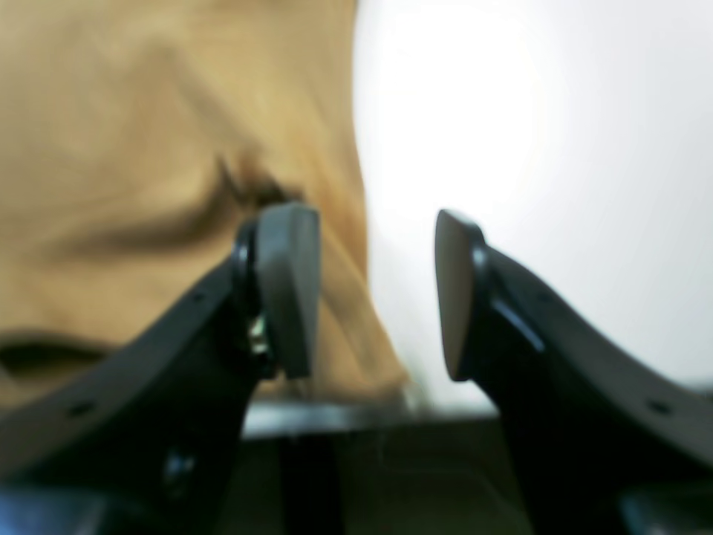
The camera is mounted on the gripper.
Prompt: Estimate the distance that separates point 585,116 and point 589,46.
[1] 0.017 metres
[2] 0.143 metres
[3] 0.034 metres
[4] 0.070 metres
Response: 3

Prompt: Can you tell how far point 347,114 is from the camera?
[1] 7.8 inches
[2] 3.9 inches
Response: 1

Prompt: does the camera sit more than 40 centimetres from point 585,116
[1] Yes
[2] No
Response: 2

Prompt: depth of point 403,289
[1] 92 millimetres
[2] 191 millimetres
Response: 2

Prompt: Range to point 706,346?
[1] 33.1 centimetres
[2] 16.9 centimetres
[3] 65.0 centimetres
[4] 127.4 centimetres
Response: 2

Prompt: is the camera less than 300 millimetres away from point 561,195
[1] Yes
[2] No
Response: 1

